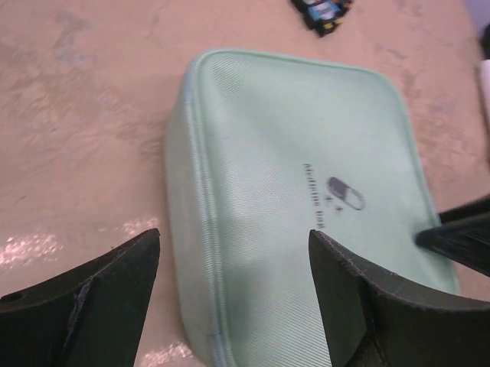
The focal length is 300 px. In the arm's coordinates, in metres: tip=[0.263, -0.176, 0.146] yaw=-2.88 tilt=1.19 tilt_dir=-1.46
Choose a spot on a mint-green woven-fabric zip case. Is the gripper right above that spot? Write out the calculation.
Mint-green woven-fabric zip case: at (286, 145)
Spot straight below the gripper: (210, 245)
Gap right in the image ≈ 0.057 m
Gap up in the image ≈ 0.079 m
Image right, in the arm's axes = (cos(yaw), sin(yaw)) = (cos(-2.88), sin(-2.88)) = (-0.966, -0.259)
Image up, in the arm's axes = (-sin(yaw), cos(yaw)) = (0.259, -0.966)
Move = gap right × image right + gap up × image up = 0.057 × (-0.966, -0.259) + 0.079 × (0.259, -0.966) = (-0.035, -0.091) m
New position = tip + move = (0.263, -0.176) + (-0.035, -0.091) = (0.228, -0.267) m
Length of the move = √((-0.035)² + (-0.091)²) = 0.097 m
Lined up (within 0.02 m)? 0.097 ≥ 0.02, so no
